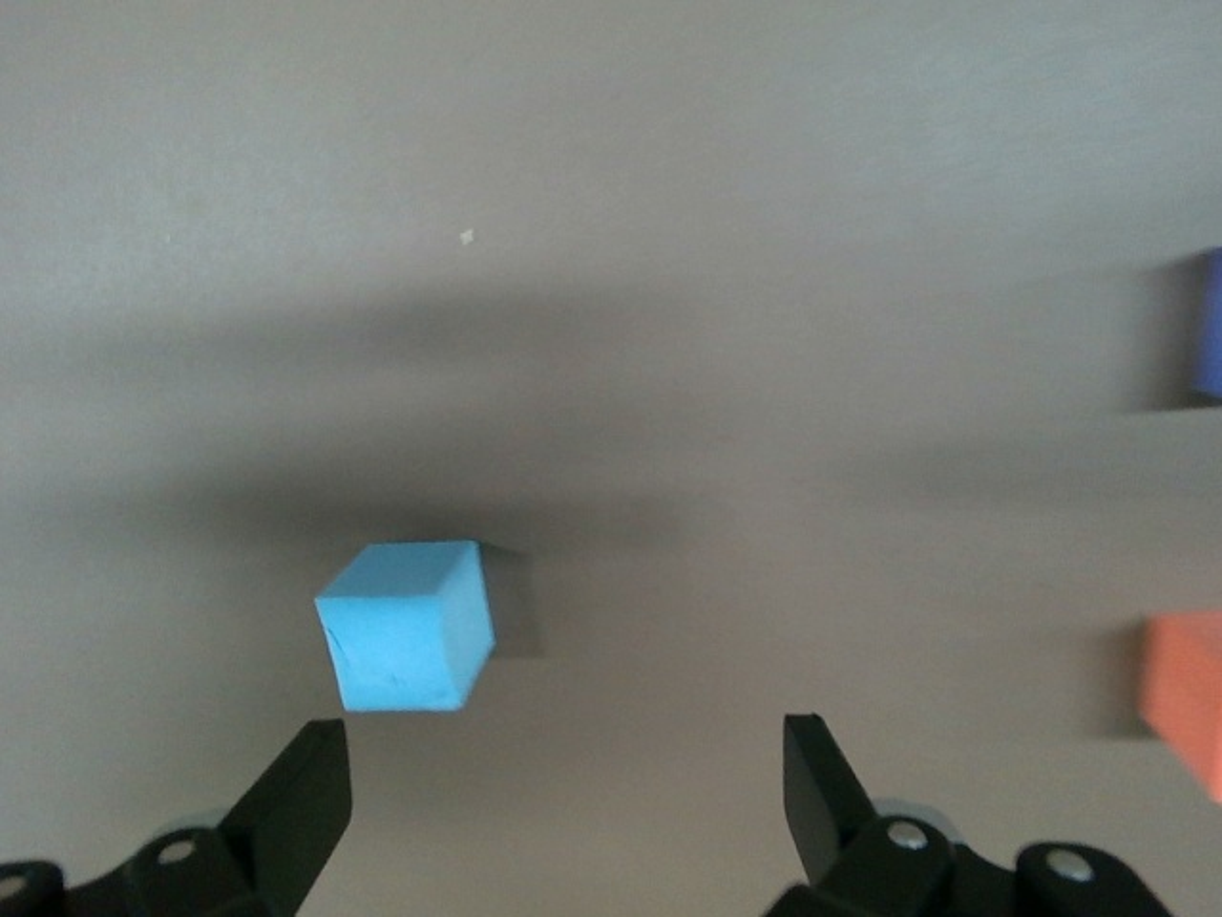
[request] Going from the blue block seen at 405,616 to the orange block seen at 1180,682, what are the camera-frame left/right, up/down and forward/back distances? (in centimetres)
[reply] right: 34.6 cm, then down: 3.1 cm, then forward: 0.1 cm
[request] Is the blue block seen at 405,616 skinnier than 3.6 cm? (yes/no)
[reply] no
